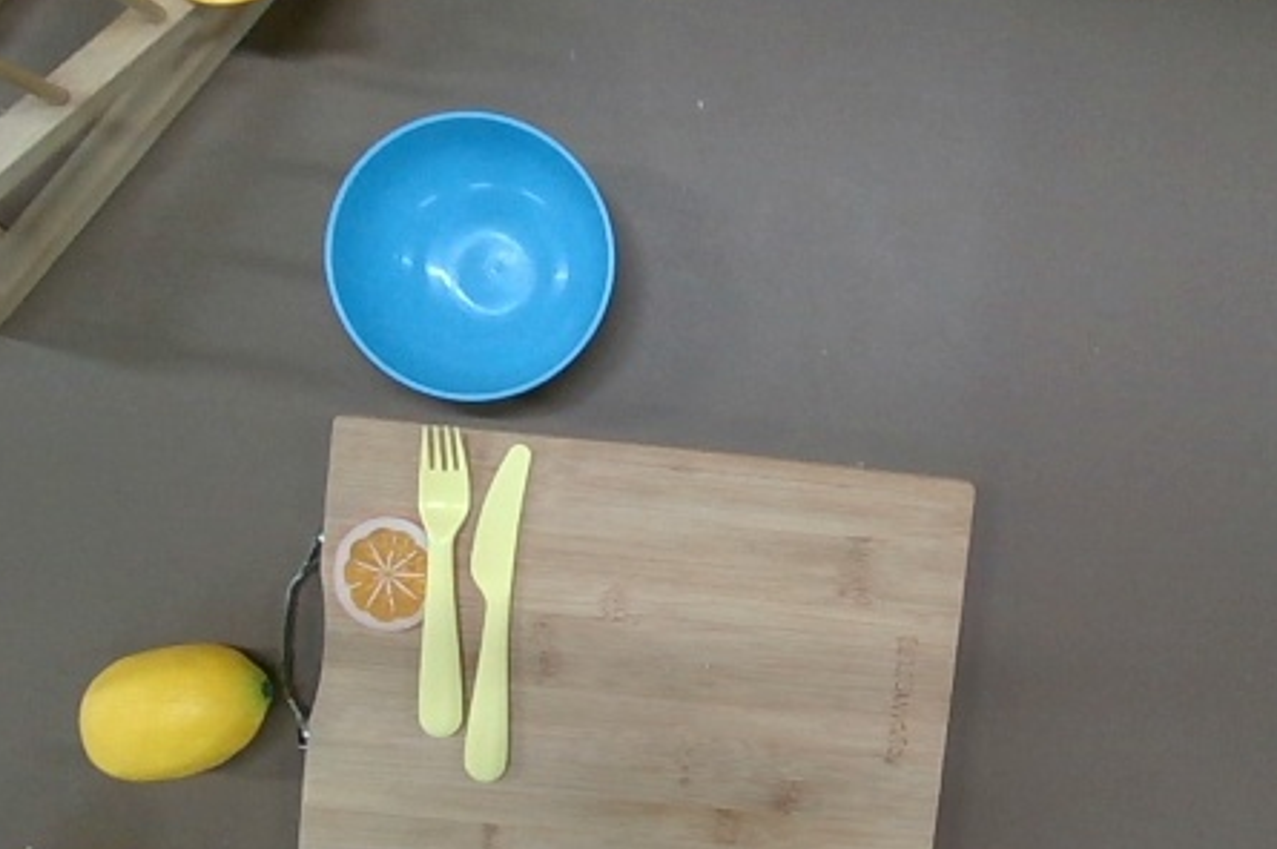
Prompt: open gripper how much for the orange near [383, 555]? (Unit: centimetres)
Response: My estimate is 4.6 centimetres.

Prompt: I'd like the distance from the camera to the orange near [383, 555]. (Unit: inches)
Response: It's about 22.2 inches away.

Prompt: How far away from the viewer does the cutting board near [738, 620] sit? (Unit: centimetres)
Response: Estimated at 57.6 centimetres.

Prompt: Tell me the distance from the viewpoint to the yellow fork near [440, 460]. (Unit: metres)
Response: 0.561 metres, roughly.

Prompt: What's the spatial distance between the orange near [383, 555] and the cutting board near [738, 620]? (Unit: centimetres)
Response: It comes to 18.4 centimetres.

